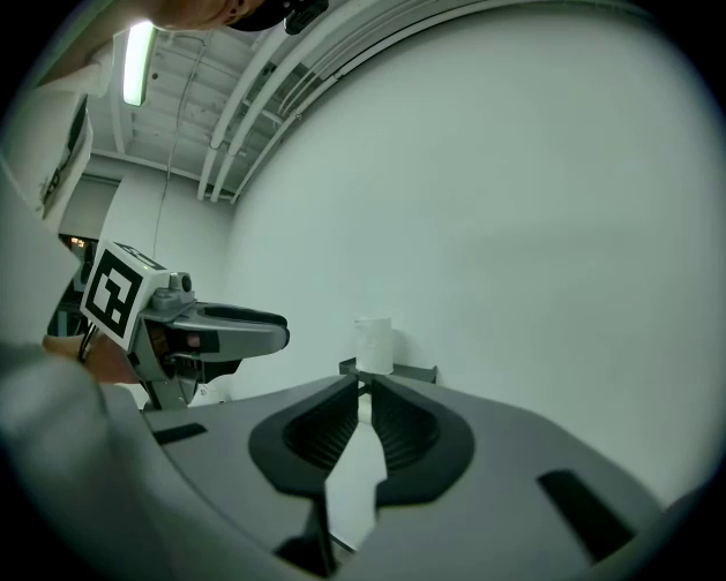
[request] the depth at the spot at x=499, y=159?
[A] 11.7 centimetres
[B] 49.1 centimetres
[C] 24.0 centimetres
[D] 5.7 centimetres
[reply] C
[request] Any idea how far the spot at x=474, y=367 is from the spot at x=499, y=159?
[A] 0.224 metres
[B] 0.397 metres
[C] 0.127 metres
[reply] B
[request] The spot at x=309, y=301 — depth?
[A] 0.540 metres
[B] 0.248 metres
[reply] A
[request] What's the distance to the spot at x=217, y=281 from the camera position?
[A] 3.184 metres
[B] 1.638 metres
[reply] B
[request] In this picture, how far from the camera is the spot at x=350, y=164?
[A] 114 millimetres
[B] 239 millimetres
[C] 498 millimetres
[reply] C
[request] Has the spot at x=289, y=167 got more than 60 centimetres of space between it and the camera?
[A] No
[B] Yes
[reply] B
